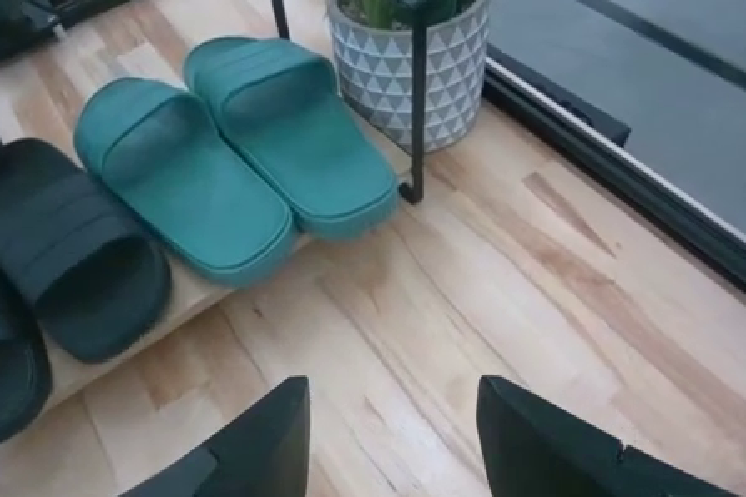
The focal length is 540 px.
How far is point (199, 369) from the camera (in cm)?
41.3
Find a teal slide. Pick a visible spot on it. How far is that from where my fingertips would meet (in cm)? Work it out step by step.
Where the fingertips would meet: pixel (395, 394), depth ~ 10.9 cm
Teal slide: pixel (266, 84), depth ~ 41.9 cm
Forward = object depth - fingertip depth = 41.9 - 10.9 = 31.0 cm
Right of the fingertips ~ -7.0 cm
Down from the fingertips ~ -18.7 cm
Total distance = sqrt(forward**2 + right**2 + down**2) = sqrt(31.0**2 + (-7.0)**2 + (-18.7)**2) = 36.9 cm
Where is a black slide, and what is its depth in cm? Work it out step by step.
Pixel: (84, 264)
Opposite edges: (20, 289), (115, 200)
Apparent size = sqrt((115 - 20)**2 + (289 - 200)**2) = 130 px
True size ~ 8.7 cm
Depth = focal length * true size / apparent size = 540 * 8.7 / 130 = 36.1 cm
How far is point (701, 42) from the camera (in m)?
1.808
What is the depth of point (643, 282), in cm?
40.9
